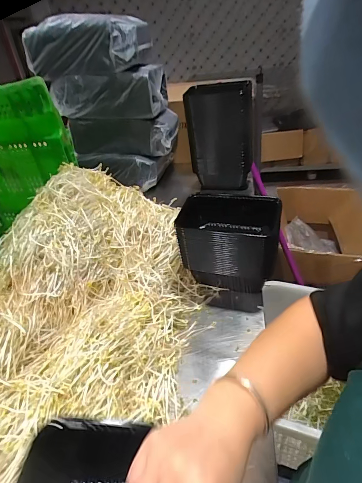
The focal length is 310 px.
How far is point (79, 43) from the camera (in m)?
0.838
